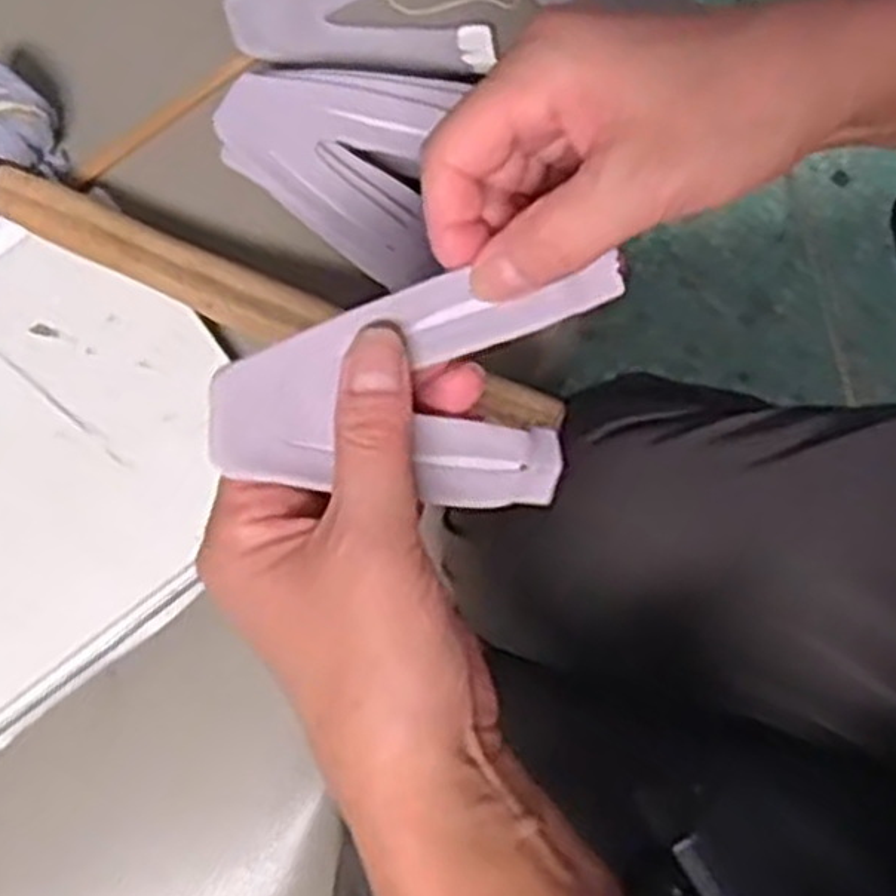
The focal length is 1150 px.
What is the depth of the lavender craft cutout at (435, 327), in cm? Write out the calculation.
Edges: (213, 463), (616, 254)
Real size ≈ 12.8 cm
Apparent size = sqrt((616 - 213)^2 + (463 - 254)^2) = 454 px
Distance = focal length * real size / apparent size = 1150 * 12.8 / 454 = 32.4 cm
